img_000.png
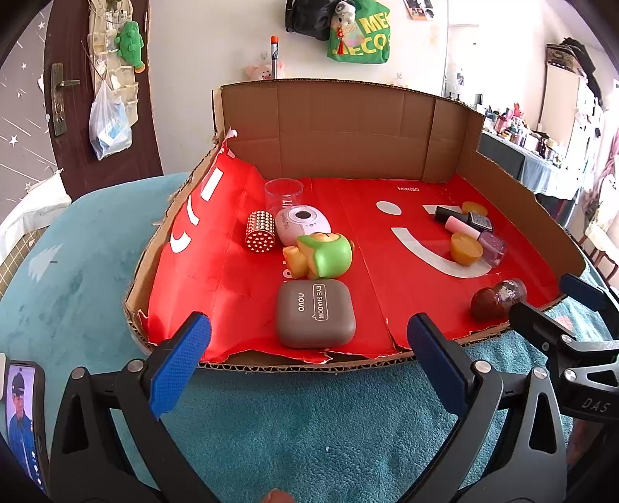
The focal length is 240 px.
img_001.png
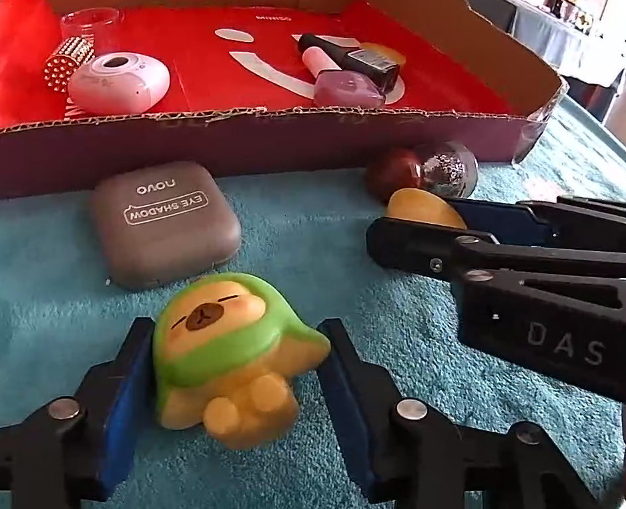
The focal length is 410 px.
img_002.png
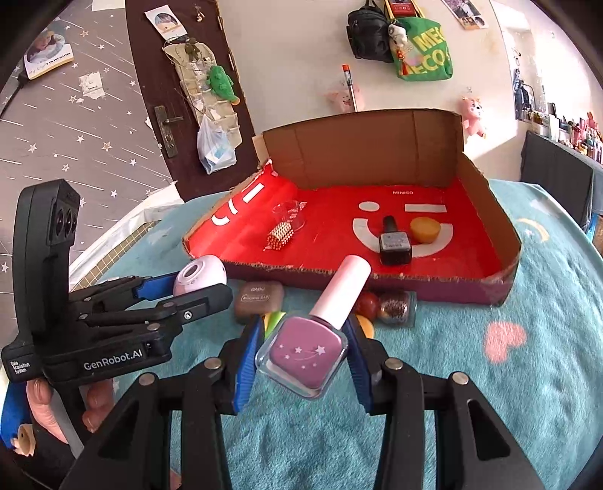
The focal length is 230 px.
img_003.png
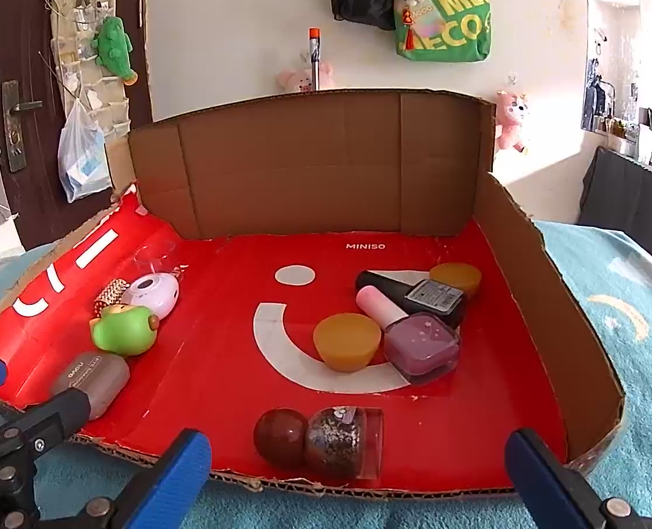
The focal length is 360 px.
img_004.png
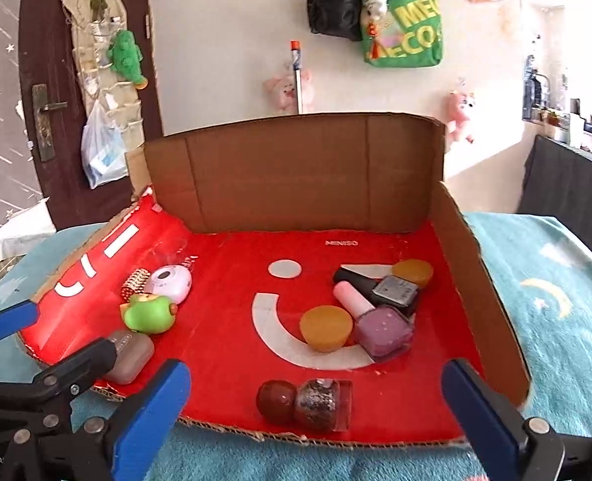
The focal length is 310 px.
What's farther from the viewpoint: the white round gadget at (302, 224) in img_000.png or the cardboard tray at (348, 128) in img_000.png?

Probably the cardboard tray.

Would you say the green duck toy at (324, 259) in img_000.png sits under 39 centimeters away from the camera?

Yes.

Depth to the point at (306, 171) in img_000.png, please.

Estimated at 31.5 centimeters.

